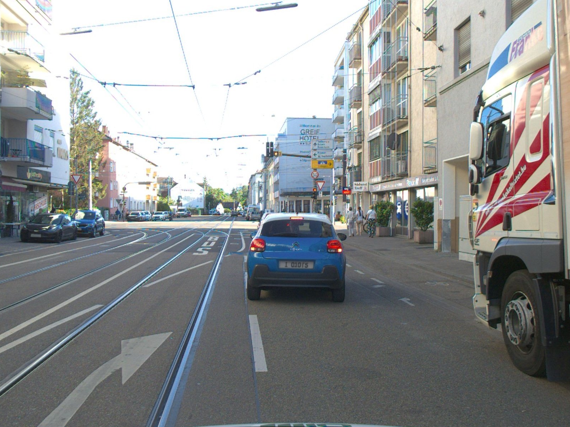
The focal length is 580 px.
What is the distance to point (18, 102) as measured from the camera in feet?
101

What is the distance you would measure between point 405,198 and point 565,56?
25.8m

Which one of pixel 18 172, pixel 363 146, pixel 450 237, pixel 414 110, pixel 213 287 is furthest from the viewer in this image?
pixel 363 146

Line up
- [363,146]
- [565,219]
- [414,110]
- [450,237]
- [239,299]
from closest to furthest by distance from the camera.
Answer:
1. [565,219]
2. [239,299]
3. [450,237]
4. [414,110]
5. [363,146]

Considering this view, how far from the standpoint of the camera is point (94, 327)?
7571mm

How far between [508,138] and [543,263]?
1511 mm

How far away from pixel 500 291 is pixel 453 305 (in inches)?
134

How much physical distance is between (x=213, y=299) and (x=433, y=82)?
57.0 ft

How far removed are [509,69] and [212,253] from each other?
604 inches

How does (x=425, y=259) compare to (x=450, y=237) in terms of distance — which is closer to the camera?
(x=425, y=259)

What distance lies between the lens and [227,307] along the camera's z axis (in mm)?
9013

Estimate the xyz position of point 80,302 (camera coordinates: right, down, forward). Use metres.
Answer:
(-3.34, 1.39, 9.35)

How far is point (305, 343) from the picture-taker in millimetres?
6780

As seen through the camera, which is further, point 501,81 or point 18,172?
point 18,172

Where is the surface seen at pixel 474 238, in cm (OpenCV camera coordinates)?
(229, 28, 699)

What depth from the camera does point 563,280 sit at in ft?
17.0

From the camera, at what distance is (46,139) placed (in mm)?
38335

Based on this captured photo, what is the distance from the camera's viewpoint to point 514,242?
5.73 metres

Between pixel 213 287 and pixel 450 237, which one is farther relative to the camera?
pixel 450 237

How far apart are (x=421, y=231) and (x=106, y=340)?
19.9m

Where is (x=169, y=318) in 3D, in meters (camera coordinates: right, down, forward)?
(-1.62, 1.41, 8.02)

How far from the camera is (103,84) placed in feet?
63.3

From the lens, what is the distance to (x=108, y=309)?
8.82m
